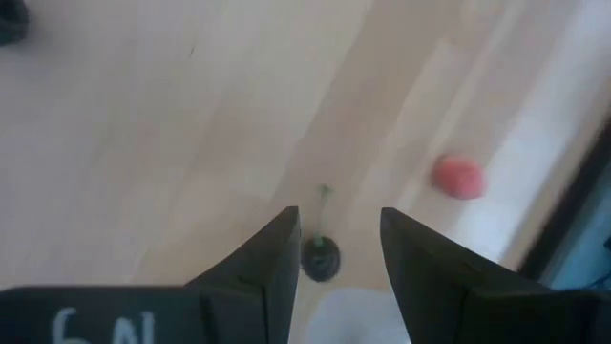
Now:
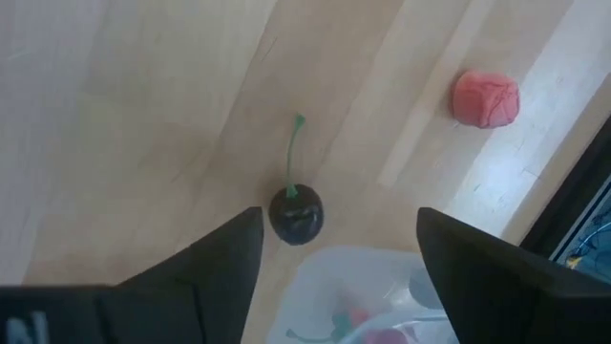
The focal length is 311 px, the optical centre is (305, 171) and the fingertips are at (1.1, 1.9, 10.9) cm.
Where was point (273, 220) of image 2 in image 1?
[304, 261]
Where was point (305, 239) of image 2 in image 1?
[327, 278]
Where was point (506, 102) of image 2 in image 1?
[474, 181]
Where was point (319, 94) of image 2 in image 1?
[339, 171]
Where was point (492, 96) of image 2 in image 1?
[463, 175]
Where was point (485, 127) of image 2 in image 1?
[460, 198]
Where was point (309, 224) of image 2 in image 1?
[330, 266]
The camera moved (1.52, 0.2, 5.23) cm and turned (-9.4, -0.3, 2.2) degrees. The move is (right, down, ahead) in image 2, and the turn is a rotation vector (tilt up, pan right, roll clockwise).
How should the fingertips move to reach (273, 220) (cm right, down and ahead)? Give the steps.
Same point in image 1: (304, 261)
Lens distortion: small
Without the rotation = (304, 261) rotated by (9.4, 0.3, -2.2) degrees = (308, 208)
Disparity in x = 308 - 273 = 35 px
Pixels from centre = 308 - 305 = 3 px
Depth = (focal length · move right - pixels from centre · move ahead) / disparity = (311 · 1.52 - 3 · 5.23) / 35 = (472.72 - 15.69) / 35 = 457.03 / 35 = 13.1 cm
Right of the camera = (x - centre x) · depth / focal length = (273 - 305) · 13.1 / 311 = -1.3 cm
Down from the camera = (y - centre y) · depth / focal length = (220 - 171) · 13.1 / 311 = 2.1 cm
From the fingertips = (right, down, depth) - fingertips = (-1.3, 2.1, 13.1) - (1.1, 1.9, 10.9) = (-2.4, 0.2, 2.2) cm
Would closing now pinch that exact spot? no
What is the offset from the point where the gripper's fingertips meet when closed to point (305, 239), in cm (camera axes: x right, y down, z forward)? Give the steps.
Same point in image 1: (327, 278)
Lens distortion: small
Without the rotation = (327, 278) rotated by (9.4, 0.3, -2.2) degrees = (331, 223)
Disparity in x = 331 - 305 = 26 px
Pixels from centre = 331 - 305 = 26 px
Depth = (focal length · move right - pixels from centre · move ahead) / disparity = (311 · 1.52 - 26 · 5.23) / 26 = (472.72 - 135.98) / 26 = 336.74 / 26 = 13.0 cm
Right of the camera = (x - centre x) · depth / focal length = (305 - 305) · 13.0 / 311 = 0.0 cm
Down from the camera = (y - centre y) · depth / focal length = (239 - 171) · 13.0 / 311 = 2.8 cm
From the fingertips = (right, down, depth) - fingertips = (0.0, 2.8, 13.0) - (1.1, 1.9, 10.9) = (-1.1, 0.9, 2.1) cm
Would closing now pinch that exact spot? no
